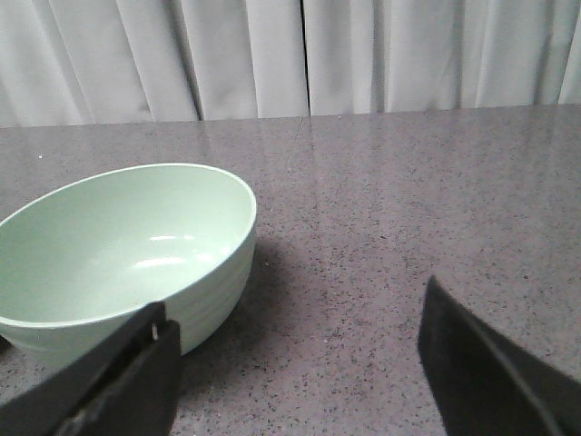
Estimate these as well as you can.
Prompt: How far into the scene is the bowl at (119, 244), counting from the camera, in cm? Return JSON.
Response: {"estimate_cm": 41.0}

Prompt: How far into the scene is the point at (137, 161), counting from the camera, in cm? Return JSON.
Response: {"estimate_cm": 66.5}

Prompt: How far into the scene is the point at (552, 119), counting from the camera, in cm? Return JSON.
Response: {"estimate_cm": 64.8}

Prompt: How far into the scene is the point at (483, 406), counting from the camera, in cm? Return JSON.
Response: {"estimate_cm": 8.2}

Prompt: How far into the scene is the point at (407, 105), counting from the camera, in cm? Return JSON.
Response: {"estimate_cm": 73.1}

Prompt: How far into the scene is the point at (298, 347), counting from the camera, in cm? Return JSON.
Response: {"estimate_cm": 33.3}

